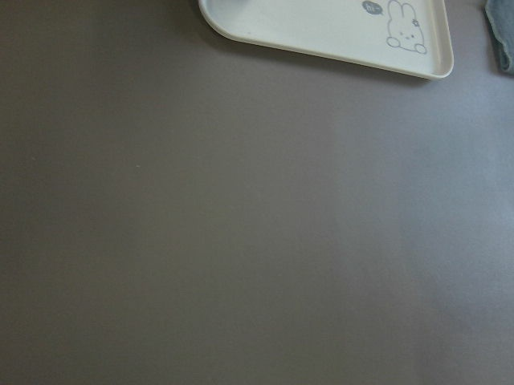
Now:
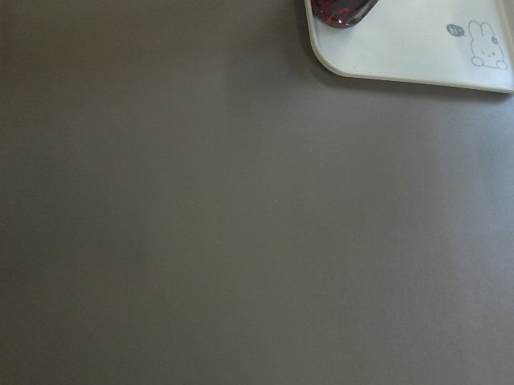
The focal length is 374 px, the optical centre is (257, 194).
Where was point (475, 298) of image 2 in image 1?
[306, 270]
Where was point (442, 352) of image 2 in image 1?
[252, 323]
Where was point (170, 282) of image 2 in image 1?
out of view
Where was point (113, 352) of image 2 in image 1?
out of view
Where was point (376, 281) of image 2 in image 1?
[180, 236]
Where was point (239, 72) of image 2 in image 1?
out of view
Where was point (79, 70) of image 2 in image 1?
out of view
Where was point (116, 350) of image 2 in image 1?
out of view
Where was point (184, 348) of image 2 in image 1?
out of view
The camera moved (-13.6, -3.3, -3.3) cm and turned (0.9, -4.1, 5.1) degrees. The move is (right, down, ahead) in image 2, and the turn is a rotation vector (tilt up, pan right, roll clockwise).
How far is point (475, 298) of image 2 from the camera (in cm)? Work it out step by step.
Same point in image 1: (306, 270)
Lens distortion: small
Without the rotation = (306, 270) rotated by (-0.9, 4.1, -5.1) degrees = (341, 271)
Disparity in x = 341 - 475 = -134 px
Pixels from centre = 341 - 257 = 84 px
Depth = (focal length * move right - pixels from centre * move ahead) / disparity = (374 * (-13.6) - 84 * (-3.3)) / (-134) = (-5086.4 - (-277.2)) / (-134) = -4809.2 / (-134) = 35.9 cm
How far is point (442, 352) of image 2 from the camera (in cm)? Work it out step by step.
Same point in image 1: (252, 323)
Lens distortion: small
Without the rotation = (252, 323) rotated by (-0.9, 4.1, -5.1) degrees = (291, 329)
Disparity in x = 291 - 442 = -151 px
Pixels from centre = 291 - 257 = 34 px
Depth = (focal length * move right - pixels from centre * move ahead) / disparity = (374 * (-13.6) - 34 * (-3.3)) / (-151) = (-5086.4 - (-112.2)) / (-151) = -4974.2 / (-151) = 32.9 cm
